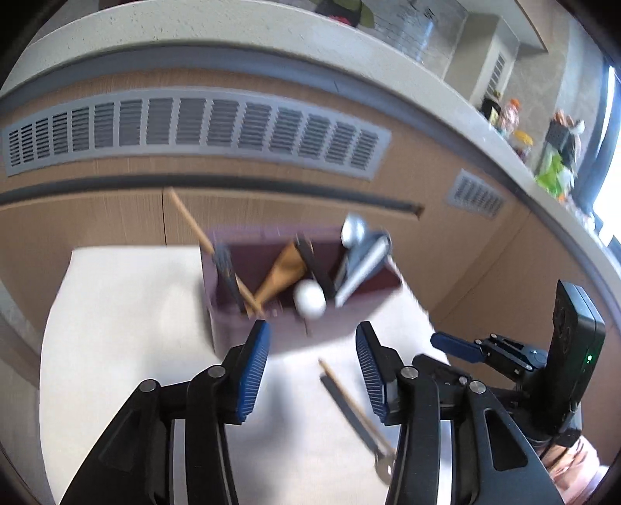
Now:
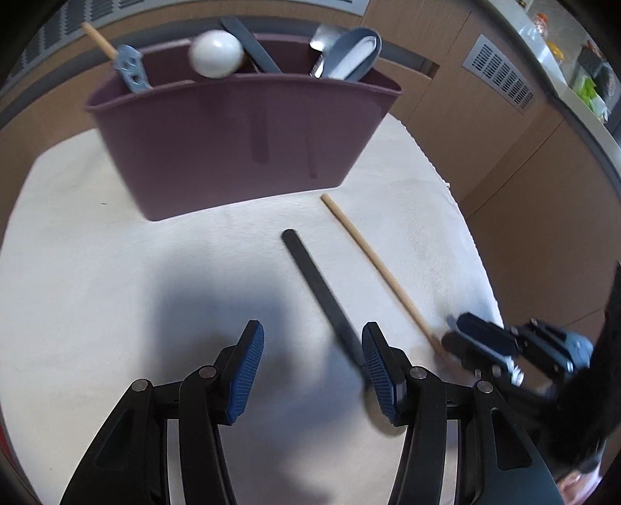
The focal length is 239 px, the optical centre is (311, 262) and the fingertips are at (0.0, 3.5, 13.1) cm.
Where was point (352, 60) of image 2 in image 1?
[371, 258]
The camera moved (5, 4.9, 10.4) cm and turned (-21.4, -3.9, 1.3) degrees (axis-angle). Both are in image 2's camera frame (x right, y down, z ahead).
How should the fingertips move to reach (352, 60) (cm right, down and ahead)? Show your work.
Same point in image 1: (371, 258)
Lens distortion: too large to triangulate
Depth by eye: about 12.0 cm
Right of the camera: about 2.9 cm
Down from the camera: about -14.1 cm
From the fingertips = (right, down, depth) - fingertips = (2.9, -14.1, 12.0) - (0.0, 3.5, 13.1) = (2.9, -17.6, -1.1) cm
Is that point where the fingertips would close? no
